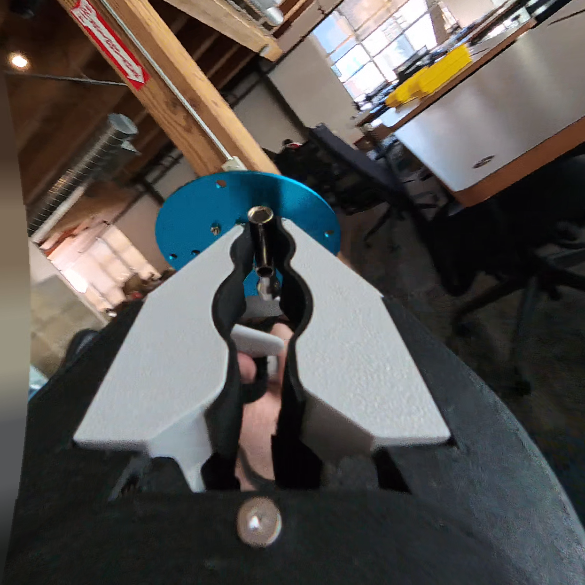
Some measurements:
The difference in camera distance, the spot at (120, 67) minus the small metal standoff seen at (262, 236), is one hundred fifty-two centimetres.
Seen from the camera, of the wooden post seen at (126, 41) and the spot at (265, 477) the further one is the wooden post seen at (126, 41).
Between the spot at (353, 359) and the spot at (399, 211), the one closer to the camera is the spot at (353, 359).
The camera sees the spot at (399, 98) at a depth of two hundred sixty-one centimetres.
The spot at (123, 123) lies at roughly four hundred forty-two centimetres from the camera.
